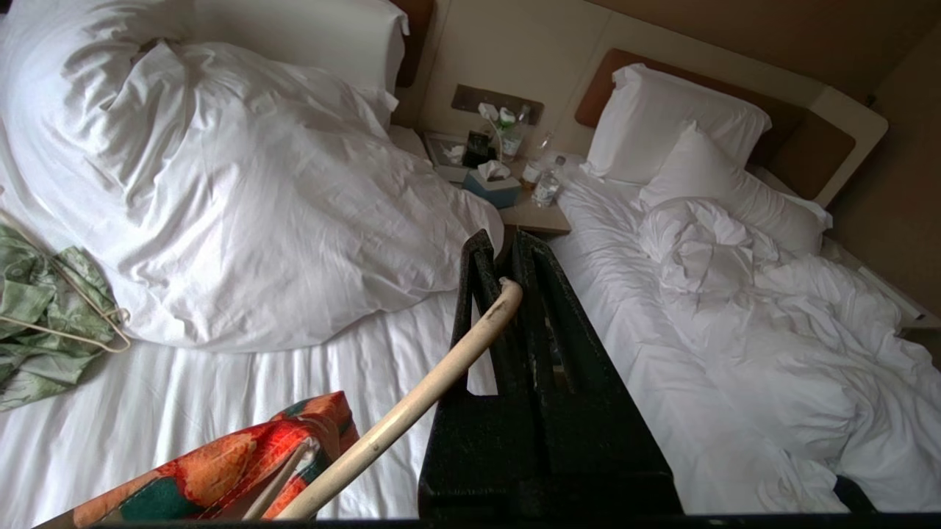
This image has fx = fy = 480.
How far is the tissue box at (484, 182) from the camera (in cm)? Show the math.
Actual size ≈ 18.8 cm
Edges: (467, 174), (517, 198)
Apparent size = √((517 - 467)² + (198 - 174)²) = 55 px
Depth = focal length · actual size / apparent size = 480 · 18.8 / 55 = 164.1 cm
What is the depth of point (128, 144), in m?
0.712
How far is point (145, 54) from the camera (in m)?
0.779
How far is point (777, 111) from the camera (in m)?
2.035
